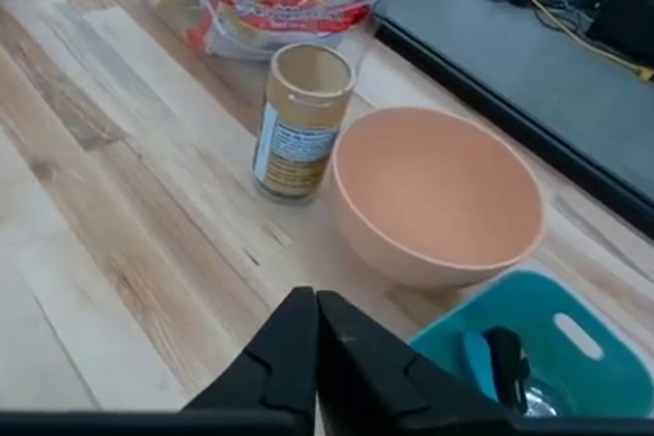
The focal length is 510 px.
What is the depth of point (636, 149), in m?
1.998
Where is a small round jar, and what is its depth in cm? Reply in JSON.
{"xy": [301, 122], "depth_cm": 33.9}
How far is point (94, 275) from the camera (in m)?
0.346
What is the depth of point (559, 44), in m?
2.445
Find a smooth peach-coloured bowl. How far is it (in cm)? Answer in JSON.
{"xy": [438, 199], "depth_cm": 41.0}
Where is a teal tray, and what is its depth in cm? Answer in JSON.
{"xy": [535, 353], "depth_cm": 34.4}
